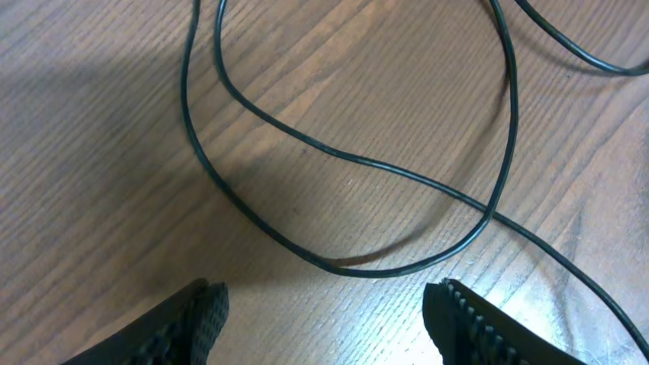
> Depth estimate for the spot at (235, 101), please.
It's about 22.4 cm away.
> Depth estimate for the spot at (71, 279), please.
It's about 20.1 cm away.
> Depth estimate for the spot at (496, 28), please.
It's about 23.3 cm away.
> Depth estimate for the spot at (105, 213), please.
It's about 20.9 cm away.
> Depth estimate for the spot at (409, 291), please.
It's about 19.9 cm away.
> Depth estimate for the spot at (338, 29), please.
It's about 23.4 cm away.
